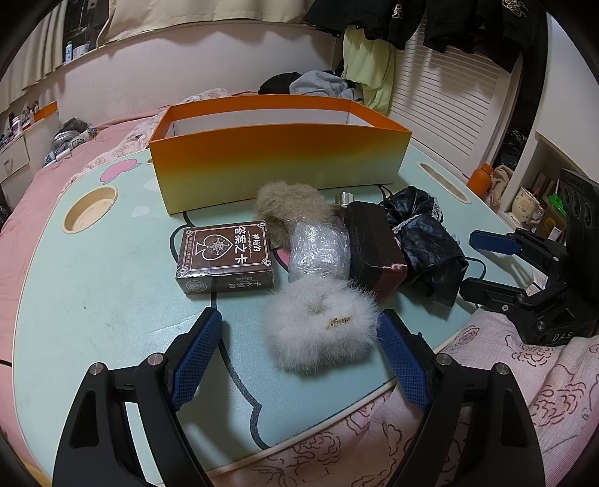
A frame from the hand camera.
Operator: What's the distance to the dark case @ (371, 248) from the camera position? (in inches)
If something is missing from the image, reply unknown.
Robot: 4.6 in
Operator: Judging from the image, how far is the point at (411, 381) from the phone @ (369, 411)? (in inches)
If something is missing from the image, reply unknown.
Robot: unknown
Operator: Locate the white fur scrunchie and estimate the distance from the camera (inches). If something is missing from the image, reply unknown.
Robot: (322, 329), 3.8 in
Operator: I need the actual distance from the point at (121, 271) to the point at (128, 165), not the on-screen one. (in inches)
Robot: 7.6 in
